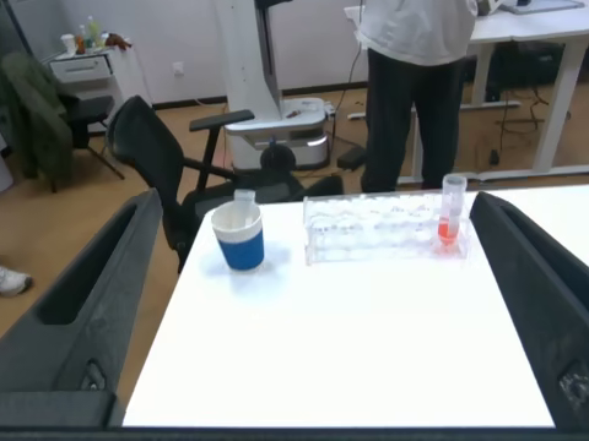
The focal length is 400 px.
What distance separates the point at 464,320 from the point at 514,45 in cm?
309.7

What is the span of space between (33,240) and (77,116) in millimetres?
780

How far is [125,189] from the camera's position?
2.401 metres

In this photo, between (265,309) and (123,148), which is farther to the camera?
(123,148)

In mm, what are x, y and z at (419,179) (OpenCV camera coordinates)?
(643, -213, 2062)

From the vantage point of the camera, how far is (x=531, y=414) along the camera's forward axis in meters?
0.397

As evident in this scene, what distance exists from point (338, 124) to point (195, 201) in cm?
173.5

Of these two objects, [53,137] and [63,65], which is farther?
[63,65]

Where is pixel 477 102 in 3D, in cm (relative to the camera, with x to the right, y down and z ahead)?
(126.8, -82.0, 275.6)

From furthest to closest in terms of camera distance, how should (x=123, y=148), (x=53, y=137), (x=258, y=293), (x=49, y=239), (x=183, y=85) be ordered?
(x=183, y=85) > (x=53, y=137) > (x=49, y=239) > (x=123, y=148) > (x=258, y=293)

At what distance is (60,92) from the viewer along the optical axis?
8.190 ft

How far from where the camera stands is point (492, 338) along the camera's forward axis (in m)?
0.471

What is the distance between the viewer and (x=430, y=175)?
1.519 meters

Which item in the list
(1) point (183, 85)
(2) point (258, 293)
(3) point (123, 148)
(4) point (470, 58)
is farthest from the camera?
(1) point (183, 85)

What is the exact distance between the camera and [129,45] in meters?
3.045

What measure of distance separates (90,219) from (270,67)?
4.237 ft

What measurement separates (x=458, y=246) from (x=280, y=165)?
1746 mm

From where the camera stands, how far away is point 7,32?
252.2 centimetres

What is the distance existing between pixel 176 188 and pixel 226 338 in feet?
2.438

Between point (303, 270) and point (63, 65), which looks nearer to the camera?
point (303, 270)

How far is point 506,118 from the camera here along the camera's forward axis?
2.596 meters

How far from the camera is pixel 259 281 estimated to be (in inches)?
23.18

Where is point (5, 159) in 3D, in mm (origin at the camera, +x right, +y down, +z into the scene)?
(-2186, -459, 2917)
